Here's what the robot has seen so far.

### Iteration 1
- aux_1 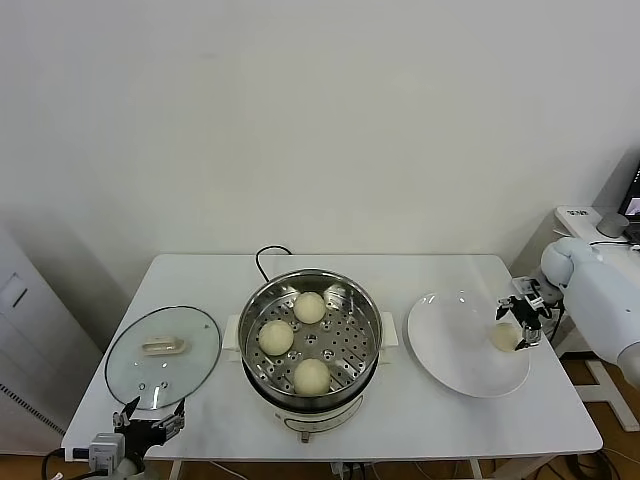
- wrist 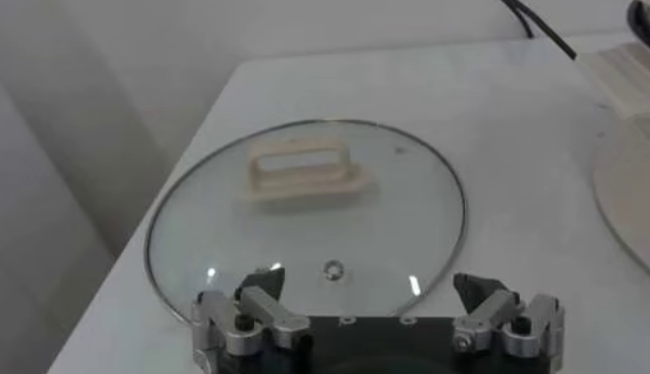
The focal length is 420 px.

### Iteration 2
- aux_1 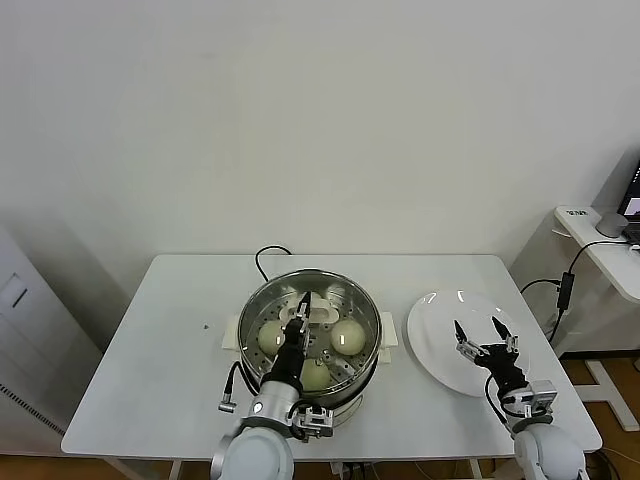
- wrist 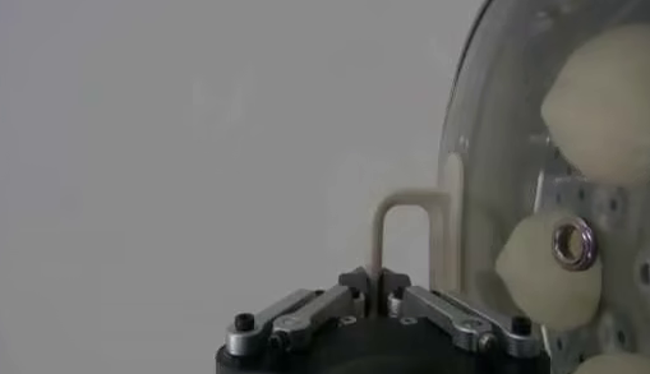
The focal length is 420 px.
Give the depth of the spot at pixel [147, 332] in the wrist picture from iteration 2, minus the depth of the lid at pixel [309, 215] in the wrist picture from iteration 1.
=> 21.9 centimeters.
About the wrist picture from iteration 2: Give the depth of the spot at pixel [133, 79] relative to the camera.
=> Approximately 60.3 centimeters.
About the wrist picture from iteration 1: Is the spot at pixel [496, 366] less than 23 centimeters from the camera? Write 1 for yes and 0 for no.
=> 1
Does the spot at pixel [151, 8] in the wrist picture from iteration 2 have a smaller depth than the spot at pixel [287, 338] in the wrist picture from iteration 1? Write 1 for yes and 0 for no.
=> 0
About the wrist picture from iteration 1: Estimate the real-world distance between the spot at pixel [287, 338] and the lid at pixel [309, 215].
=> Approximately 22.1 centimeters.
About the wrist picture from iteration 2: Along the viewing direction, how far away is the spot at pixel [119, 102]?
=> Approximately 60.2 centimeters.
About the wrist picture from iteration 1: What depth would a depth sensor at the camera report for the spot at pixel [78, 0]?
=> Approximately 61.6 centimeters.
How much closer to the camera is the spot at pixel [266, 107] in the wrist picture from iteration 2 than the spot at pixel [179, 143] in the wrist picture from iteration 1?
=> 17.4 centimeters.
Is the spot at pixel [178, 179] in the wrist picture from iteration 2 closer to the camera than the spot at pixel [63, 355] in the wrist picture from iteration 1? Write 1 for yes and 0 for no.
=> 0
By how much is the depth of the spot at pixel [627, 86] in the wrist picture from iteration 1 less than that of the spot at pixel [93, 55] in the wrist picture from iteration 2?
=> 37.5 centimeters.
